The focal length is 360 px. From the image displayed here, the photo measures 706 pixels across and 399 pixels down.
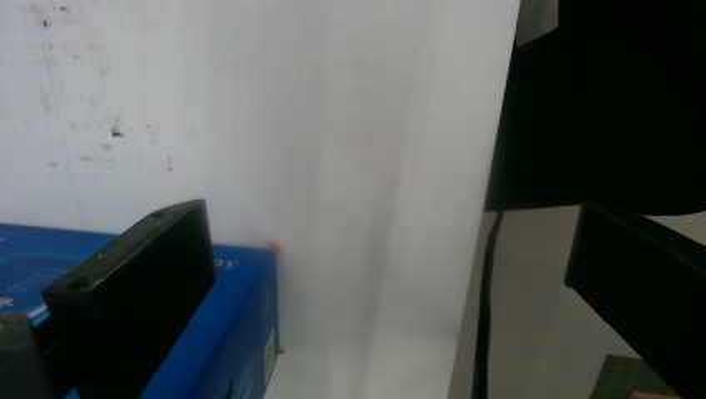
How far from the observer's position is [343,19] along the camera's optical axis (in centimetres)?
21.9

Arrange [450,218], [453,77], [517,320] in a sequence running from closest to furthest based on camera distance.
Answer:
[453,77] < [450,218] < [517,320]

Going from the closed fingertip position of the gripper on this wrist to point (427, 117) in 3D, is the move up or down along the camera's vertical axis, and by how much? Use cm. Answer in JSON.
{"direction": "up", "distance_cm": 6.1}

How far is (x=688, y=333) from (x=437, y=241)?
0.20 metres

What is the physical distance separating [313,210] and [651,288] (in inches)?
8.17

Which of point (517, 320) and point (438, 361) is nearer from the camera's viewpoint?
point (438, 361)

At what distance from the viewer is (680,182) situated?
340mm

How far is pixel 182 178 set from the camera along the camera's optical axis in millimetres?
257

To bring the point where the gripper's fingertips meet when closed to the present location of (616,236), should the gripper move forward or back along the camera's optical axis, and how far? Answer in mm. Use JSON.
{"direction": "back", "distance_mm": 34}

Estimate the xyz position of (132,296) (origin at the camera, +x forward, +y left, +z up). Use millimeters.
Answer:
(67, 42, -18)

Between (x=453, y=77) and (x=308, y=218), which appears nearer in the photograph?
(x=453, y=77)

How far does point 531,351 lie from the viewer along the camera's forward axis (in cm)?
104.3

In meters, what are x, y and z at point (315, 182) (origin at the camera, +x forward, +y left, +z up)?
(0.252, 0.026, 0.013)

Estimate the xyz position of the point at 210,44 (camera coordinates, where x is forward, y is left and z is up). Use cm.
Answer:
(22.7, 9.0, 9.9)

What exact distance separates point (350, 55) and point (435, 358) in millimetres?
239

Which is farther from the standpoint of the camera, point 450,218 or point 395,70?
point 450,218

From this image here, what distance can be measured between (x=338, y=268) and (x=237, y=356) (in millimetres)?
99

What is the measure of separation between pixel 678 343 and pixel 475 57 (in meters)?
0.19

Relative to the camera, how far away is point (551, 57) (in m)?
0.34

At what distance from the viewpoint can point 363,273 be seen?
27.2cm

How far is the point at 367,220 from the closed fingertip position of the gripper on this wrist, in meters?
0.14

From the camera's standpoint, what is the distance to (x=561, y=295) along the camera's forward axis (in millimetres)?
975

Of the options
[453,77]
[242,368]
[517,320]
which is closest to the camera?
[242,368]

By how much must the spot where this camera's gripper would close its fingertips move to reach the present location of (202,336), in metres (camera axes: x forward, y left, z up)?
(0.065, 0.084, -0.060)

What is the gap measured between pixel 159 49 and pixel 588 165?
0.37m

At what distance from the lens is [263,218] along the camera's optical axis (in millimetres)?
263

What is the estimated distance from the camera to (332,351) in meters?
0.30
